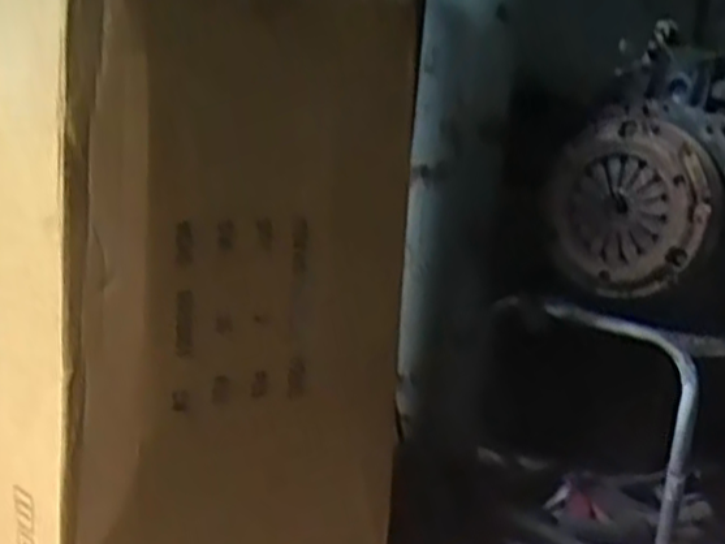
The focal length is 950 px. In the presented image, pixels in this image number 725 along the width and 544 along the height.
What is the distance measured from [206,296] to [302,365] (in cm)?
23.1

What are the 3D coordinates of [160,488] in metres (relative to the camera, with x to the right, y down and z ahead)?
(-0.271, 0.291, 1.282)

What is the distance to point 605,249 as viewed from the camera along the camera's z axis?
143.4cm

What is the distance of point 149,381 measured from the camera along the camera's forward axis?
1.195 m

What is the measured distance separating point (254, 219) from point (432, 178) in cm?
56.4

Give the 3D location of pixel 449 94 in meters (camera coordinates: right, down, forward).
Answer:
(0.144, -0.294, 1.571)

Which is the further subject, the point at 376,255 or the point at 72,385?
the point at 376,255

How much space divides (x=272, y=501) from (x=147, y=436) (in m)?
0.261

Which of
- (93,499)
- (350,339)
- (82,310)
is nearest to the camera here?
(82,310)

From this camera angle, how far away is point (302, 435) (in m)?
1.391

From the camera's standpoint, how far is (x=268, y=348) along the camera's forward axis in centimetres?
127.5

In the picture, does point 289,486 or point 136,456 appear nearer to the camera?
point 136,456

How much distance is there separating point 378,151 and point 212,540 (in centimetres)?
60.9

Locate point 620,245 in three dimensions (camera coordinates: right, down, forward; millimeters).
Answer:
(388, -40, 1425)

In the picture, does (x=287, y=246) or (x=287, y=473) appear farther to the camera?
(x=287, y=473)

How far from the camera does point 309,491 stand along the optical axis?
56.28 inches

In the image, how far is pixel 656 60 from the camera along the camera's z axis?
5.020 ft

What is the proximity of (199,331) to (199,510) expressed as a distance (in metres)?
0.298

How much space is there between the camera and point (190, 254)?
107.4 cm

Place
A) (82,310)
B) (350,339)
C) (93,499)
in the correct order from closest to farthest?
(82,310) → (93,499) → (350,339)

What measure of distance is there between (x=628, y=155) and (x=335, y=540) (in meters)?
0.738

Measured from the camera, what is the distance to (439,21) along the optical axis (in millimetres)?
1503

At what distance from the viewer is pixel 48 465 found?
4.184 feet
